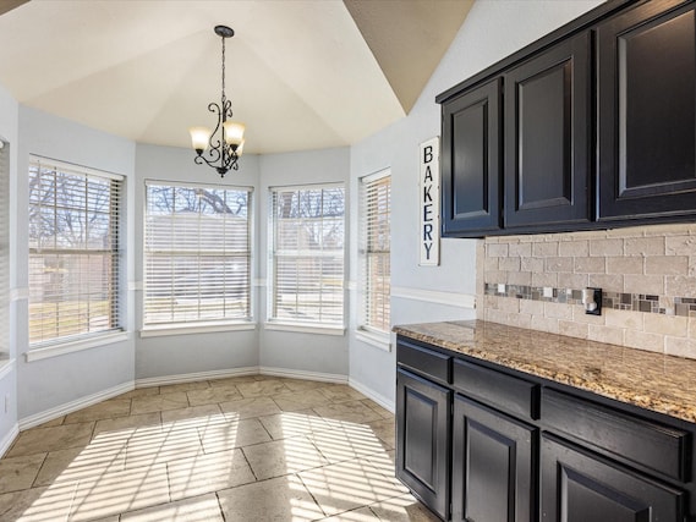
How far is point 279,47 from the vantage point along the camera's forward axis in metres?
3.39

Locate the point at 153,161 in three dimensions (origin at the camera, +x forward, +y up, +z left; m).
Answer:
(4.58, 1.07, 2.11)

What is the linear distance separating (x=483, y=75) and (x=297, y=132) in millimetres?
2644

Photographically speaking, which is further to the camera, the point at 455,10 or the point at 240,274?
the point at 240,274

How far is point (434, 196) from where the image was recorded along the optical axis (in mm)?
3247

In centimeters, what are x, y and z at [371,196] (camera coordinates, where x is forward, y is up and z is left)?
(443, 68, -24)

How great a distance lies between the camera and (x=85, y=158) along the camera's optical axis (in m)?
3.95

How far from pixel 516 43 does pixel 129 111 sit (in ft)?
11.1

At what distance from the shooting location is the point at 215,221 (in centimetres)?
494

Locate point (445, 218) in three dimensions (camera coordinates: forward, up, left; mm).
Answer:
(2576, 259, -590)

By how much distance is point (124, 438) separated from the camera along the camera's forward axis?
130 inches

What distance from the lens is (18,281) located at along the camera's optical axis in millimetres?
3398

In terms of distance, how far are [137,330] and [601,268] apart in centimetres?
434

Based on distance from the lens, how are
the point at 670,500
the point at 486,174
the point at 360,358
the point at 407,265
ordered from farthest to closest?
the point at 360,358 → the point at 407,265 → the point at 486,174 → the point at 670,500

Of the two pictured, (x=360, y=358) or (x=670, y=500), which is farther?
(x=360, y=358)

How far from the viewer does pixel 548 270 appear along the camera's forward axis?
2.32 metres

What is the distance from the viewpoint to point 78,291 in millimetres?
4044

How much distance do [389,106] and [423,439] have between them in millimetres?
2656

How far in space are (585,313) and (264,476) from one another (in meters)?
2.14

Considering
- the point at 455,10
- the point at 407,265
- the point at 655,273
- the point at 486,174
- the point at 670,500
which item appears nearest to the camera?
the point at 670,500

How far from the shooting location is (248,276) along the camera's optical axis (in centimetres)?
514

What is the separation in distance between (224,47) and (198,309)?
2.82m
